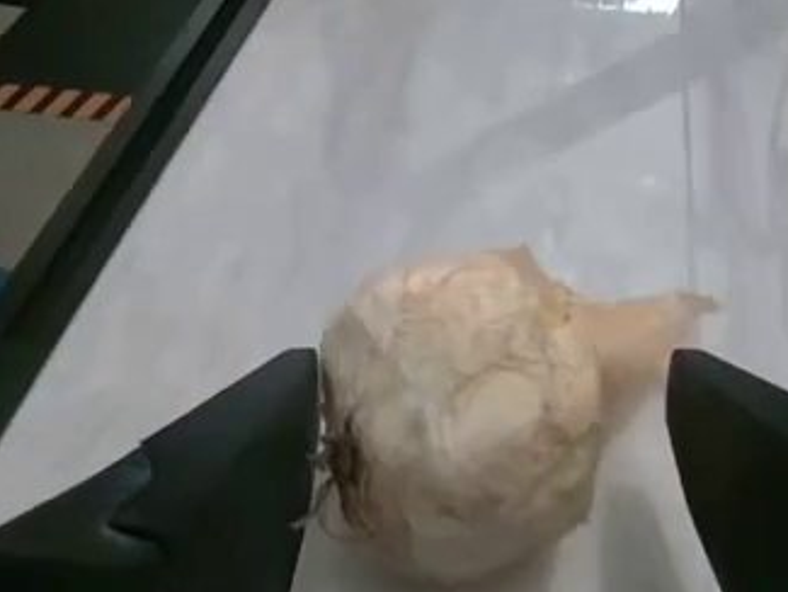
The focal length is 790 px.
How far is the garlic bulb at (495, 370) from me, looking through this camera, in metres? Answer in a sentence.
In this image, the depth of the garlic bulb at (495, 370) is roughly 0.087 metres.
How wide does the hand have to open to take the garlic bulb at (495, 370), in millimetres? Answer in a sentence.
Side to side, the width of the garlic bulb at (495, 370) is about 35 millimetres.
